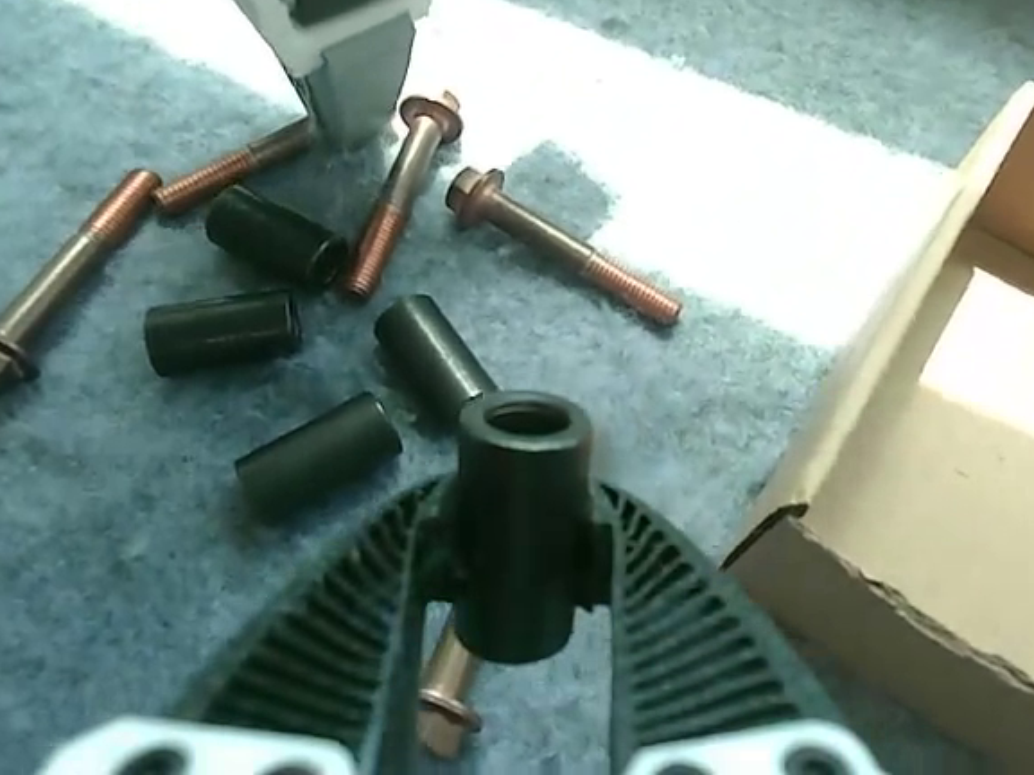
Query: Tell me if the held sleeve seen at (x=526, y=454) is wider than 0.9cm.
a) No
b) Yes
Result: b
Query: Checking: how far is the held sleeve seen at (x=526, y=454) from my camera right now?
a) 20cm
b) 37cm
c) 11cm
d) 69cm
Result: c
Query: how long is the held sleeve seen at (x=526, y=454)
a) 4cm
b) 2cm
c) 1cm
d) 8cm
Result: a
